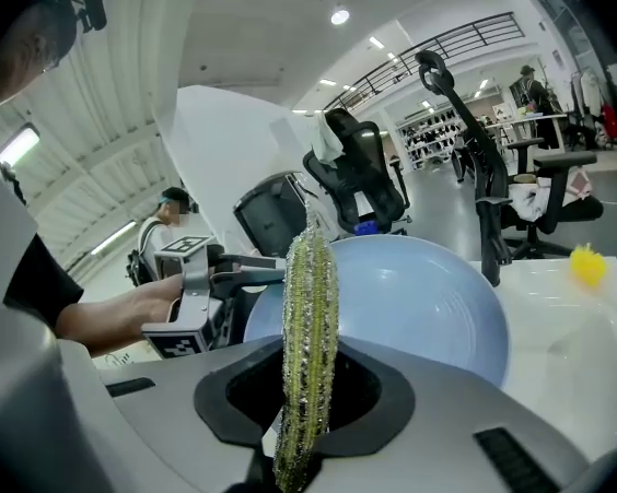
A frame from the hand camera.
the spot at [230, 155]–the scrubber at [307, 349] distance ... 6.9 ft
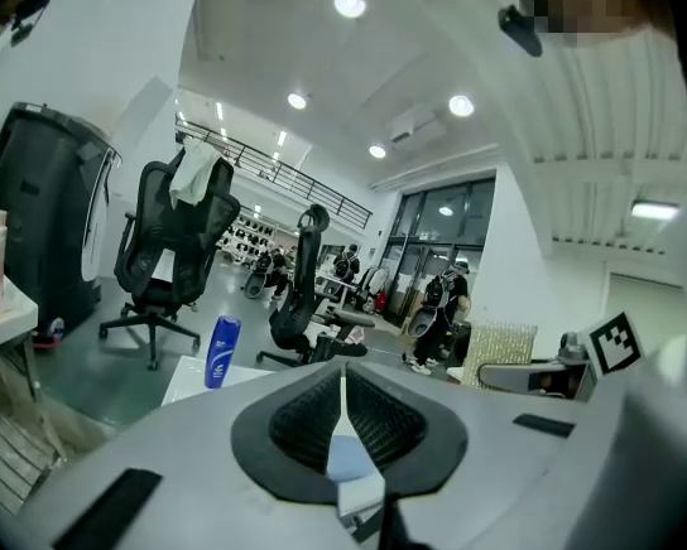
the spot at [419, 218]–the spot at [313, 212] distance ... 17.8 ft
